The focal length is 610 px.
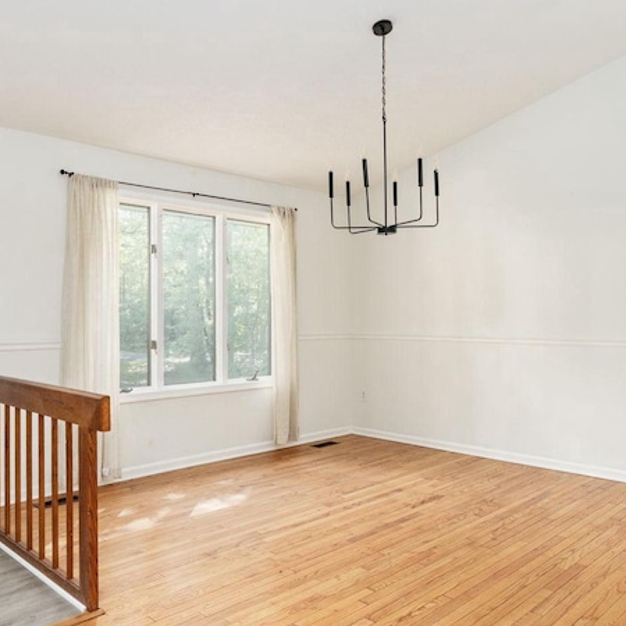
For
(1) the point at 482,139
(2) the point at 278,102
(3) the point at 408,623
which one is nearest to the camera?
(3) the point at 408,623

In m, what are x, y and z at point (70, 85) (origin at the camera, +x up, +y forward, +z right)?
(1.34, 3.69, -1.42)

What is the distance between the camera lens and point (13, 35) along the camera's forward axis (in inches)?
126

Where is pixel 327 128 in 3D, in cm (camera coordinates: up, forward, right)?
(141, 472, 12)

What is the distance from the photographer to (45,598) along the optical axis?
2.65m

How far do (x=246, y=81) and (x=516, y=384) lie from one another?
3056 mm

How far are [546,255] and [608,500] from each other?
185 cm

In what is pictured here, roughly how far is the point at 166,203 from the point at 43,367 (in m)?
1.53

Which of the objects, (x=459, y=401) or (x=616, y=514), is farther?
(x=459, y=401)

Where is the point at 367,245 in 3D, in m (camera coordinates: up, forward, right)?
(0.67, 6.10, 0.55)

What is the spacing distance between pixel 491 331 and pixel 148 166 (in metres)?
3.04

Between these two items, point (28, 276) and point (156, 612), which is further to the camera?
point (28, 276)

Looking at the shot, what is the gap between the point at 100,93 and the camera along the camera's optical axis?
12.5 ft

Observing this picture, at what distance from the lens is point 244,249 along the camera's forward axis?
5418 mm

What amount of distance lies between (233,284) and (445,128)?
2.21 meters

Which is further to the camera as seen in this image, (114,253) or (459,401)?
(459,401)

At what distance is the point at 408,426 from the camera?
5.74m

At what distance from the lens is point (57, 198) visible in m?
4.29

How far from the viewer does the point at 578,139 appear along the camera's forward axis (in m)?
4.52

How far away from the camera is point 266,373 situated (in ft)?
18.3

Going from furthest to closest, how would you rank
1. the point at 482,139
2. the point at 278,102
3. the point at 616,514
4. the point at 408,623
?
the point at 482,139
the point at 278,102
the point at 616,514
the point at 408,623

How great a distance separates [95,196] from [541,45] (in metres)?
3.20

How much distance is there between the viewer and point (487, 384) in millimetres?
5075
